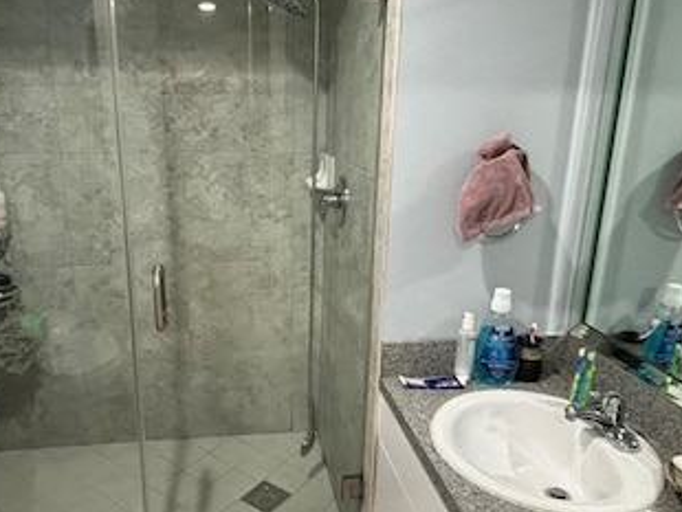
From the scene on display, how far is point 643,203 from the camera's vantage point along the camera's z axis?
145 centimetres

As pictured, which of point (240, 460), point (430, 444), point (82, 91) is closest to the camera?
point (430, 444)

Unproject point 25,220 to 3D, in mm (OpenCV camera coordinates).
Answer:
(-1241, -135, 2039)

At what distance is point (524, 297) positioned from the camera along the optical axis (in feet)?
5.32

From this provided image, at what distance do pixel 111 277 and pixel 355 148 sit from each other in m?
1.12

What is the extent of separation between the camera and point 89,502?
1980 mm

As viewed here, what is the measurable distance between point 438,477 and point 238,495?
4.07 ft

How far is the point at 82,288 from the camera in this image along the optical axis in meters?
2.14

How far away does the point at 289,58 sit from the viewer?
2167 mm

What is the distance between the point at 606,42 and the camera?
148 centimetres

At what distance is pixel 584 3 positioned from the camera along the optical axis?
1448mm

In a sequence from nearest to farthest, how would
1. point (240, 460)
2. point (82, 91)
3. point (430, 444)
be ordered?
1. point (430, 444)
2. point (82, 91)
3. point (240, 460)

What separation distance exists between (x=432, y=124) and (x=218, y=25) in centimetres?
109

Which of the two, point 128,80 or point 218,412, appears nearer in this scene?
point 128,80

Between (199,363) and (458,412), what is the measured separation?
1.39 meters

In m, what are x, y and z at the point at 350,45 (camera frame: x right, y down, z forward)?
(0.02, -0.69, 1.85)

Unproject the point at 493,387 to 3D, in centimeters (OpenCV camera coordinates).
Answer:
(39, 36, 152)

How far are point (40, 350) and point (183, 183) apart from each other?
0.90 m

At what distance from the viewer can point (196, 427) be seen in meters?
2.43

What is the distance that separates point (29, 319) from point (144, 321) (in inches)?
18.0

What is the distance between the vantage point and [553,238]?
62.9 inches

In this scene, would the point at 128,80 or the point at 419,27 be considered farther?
the point at 128,80

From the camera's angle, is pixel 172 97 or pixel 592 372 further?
pixel 172 97
